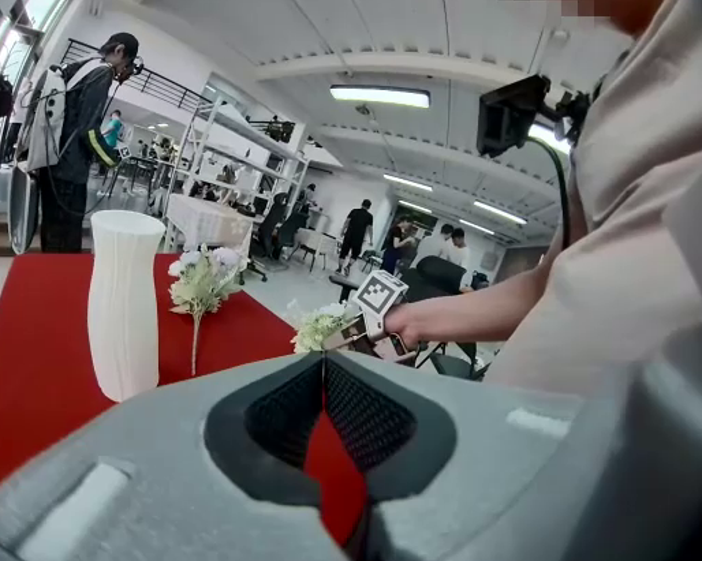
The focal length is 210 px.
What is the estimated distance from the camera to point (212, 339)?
0.358 meters

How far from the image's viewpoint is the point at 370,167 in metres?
4.634

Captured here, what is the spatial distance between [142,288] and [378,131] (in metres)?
4.148

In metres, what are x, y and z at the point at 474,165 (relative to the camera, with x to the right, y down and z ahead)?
(2.128, -1.839, 2.909)

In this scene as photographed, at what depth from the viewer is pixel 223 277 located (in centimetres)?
41.5

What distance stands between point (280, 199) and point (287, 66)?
187.1cm

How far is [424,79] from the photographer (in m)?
1.587

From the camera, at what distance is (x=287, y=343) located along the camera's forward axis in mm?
462

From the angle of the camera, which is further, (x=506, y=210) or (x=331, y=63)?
(x=506, y=210)

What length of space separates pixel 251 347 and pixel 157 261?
1.461ft

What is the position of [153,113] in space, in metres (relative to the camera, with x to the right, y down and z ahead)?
(-6.616, -5.468, 3.688)

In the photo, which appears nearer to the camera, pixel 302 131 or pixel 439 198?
pixel 302 131

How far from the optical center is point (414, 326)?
362mm

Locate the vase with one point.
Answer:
[126,302]

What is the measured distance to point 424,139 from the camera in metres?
3.019

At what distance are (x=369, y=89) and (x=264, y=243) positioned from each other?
2.143m

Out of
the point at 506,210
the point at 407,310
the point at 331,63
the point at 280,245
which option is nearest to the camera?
the point at 407,310

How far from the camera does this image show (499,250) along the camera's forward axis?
15.989 feet
